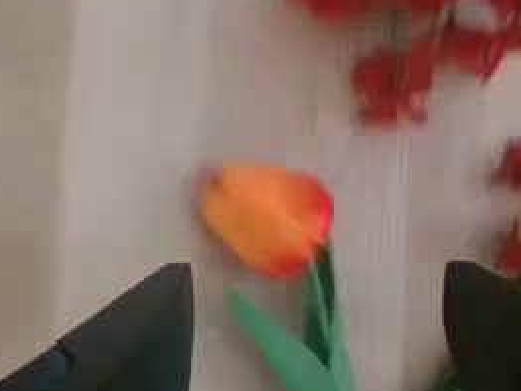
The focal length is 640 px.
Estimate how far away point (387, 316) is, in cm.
25.6
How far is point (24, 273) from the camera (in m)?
0.188
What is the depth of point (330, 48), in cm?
24.6
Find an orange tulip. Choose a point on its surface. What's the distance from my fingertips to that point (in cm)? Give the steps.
Where the fingertips would meet: at (320, 287), depth: about 10.9 cm
Orange tulip: at (265, 204), depth: about 19.9 cm
Forward = object depth - fingertip depth = 19.9 - 10.9 = 9.0 cm
Right of the fingertips: about -0.9 cm
Down from the fingertips: about -1.0 cm
Distance = sqrt(forward^2 + right^2 + down^2) = sqrt(9.0^2 + (-0.9)^2 + (-1.0)^2) = 9.1 cm
